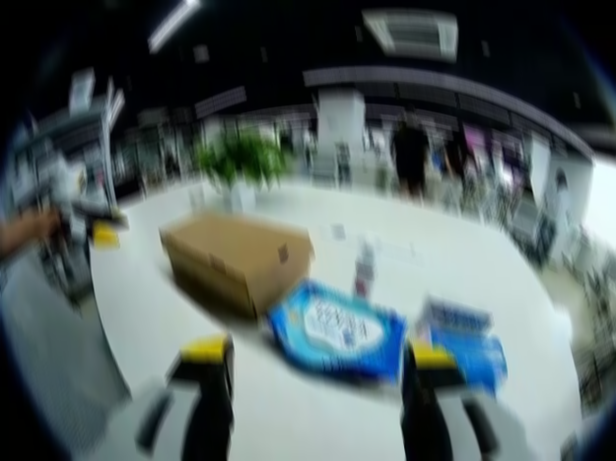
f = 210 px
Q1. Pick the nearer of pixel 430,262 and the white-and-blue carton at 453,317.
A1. the white-and-blue carton at 453,317

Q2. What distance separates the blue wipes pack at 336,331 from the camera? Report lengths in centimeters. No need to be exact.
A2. ~24 cm

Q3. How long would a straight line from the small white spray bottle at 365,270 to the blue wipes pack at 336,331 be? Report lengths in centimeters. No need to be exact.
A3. ~9 cm

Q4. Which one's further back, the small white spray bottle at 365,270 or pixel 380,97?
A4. pixel 380,97

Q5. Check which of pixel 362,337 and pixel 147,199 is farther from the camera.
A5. pixel 147,199

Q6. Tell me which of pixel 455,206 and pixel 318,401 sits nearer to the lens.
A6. pixel 318,401

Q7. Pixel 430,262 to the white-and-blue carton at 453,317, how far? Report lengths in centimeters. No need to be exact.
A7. ~24 cm

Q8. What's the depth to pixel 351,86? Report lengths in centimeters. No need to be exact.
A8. ~439 cm

